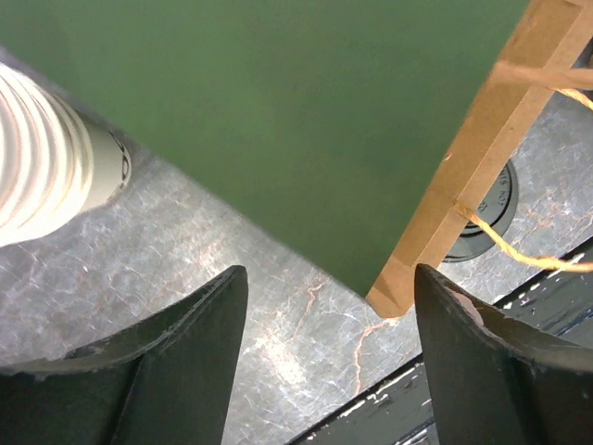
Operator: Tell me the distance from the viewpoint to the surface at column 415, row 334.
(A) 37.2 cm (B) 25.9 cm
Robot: A
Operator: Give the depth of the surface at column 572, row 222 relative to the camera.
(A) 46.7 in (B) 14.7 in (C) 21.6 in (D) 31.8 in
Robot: B
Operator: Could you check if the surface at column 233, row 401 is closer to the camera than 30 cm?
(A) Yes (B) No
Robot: B
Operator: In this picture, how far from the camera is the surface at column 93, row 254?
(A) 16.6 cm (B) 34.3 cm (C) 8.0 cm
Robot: B
